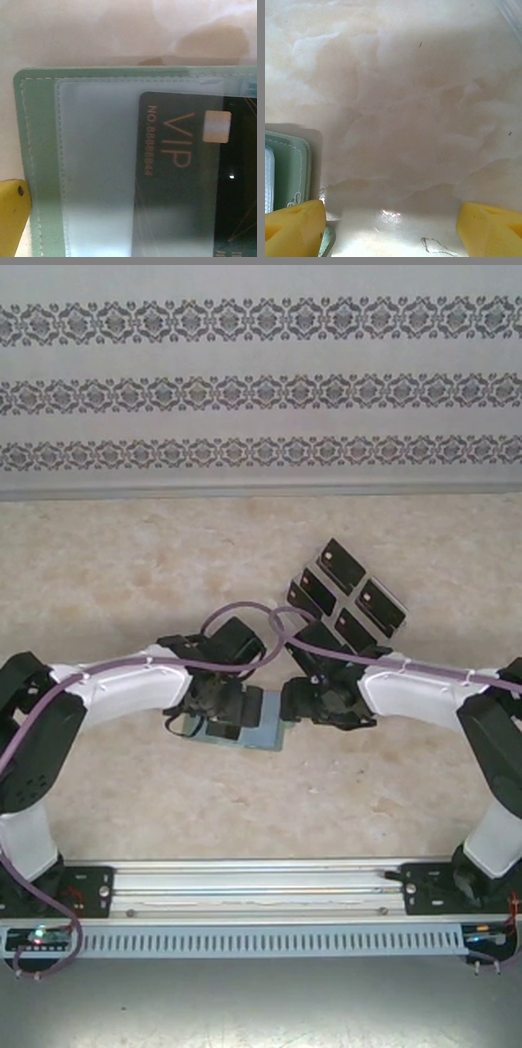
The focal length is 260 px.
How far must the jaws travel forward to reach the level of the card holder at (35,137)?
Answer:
0.4 inches forward.
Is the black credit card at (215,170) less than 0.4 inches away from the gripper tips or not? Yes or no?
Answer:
no
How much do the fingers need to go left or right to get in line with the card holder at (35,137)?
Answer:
Something like 1.8 inches to the left.
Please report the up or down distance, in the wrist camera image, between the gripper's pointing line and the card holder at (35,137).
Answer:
Approximately 0.7 inches up.
